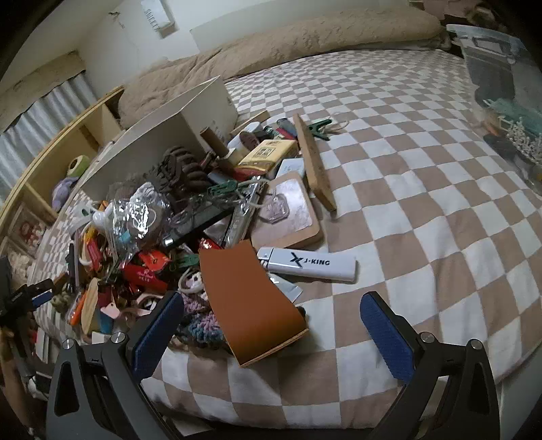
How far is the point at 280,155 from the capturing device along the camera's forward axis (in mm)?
240

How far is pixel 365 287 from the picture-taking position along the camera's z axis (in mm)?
136

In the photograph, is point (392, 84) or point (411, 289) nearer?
point (411, 289)

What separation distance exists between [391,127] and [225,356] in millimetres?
349

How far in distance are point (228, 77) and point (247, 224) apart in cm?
96.6

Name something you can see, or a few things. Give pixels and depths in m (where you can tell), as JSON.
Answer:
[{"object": "beige duvet", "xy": [288, 47]}, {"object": "wooden strip", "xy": [313, 166], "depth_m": 0.189}, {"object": "orange sleeve", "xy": [250, 301], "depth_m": 0.121}]

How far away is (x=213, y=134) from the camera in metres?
0.23

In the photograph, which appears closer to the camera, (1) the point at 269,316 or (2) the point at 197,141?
(1) the point at 269,316

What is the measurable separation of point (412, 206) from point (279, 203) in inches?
4.99

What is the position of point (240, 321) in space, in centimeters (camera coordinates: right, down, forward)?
(-1.8, 4.9, 10.9)

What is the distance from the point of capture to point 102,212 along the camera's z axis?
0.23 m

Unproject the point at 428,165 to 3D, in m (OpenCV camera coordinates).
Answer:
(0.184, -0.081, 0.187)

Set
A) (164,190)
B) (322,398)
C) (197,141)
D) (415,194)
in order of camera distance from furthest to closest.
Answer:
(197,141) → (164,190) → (415,194) → (322,398)

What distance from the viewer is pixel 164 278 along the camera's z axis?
17.1 cm

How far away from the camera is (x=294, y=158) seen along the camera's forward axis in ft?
0.84

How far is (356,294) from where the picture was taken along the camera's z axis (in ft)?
0.44

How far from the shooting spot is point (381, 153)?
0.731ft

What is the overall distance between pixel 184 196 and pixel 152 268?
0.09 metres
